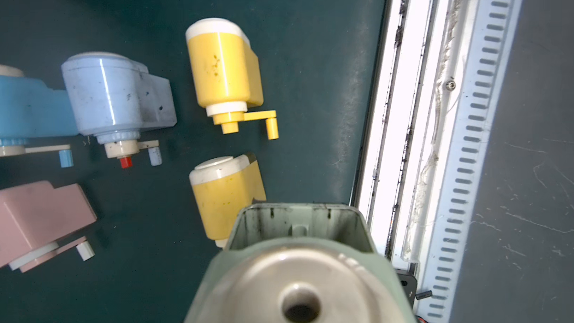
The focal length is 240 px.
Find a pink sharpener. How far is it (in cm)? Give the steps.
Pixel: (25, 221)
Opposite edges: (22, 185), (38, 265)
Size in the image = sqrt((38 - 22)**2 + (265 - 185)**2) = 82 px
True size ~ 7.6 cm
Depth = focal length * true size / size in the image = 240 * 7.6 / 82 = 22.2 cm
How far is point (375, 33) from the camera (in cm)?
25.9
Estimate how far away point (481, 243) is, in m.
0.271
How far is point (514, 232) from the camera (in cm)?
26.7
